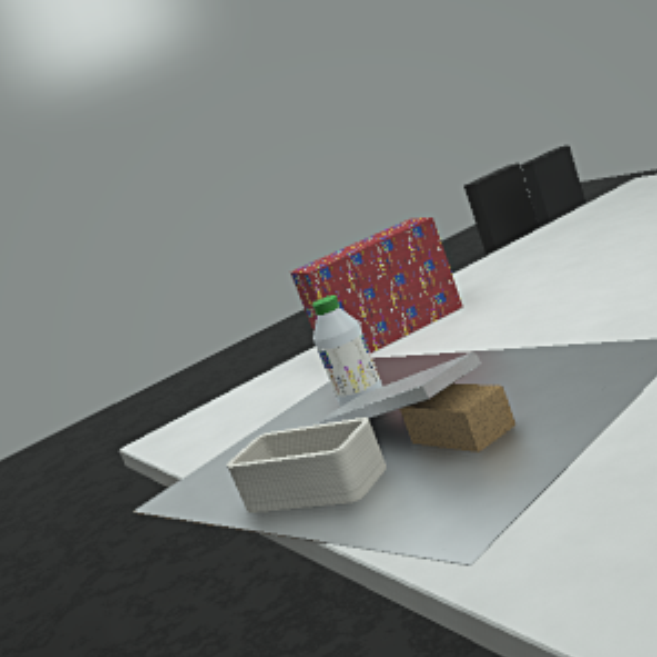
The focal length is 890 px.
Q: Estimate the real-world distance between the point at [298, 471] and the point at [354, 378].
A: 248 millimeters
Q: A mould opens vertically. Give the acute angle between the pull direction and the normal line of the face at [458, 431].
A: 89 degrees
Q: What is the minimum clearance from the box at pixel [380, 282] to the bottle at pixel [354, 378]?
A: 131 millimeters
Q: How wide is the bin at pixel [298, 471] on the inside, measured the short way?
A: 59 millimeters
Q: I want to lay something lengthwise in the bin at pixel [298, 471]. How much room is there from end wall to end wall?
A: 125 millimeters
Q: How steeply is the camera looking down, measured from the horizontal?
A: 13 degrees
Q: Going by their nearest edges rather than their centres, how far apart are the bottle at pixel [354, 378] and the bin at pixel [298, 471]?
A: 164 millimeters
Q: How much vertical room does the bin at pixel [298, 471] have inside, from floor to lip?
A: 45 millimeters
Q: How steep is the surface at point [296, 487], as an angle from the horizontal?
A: 90 degrees
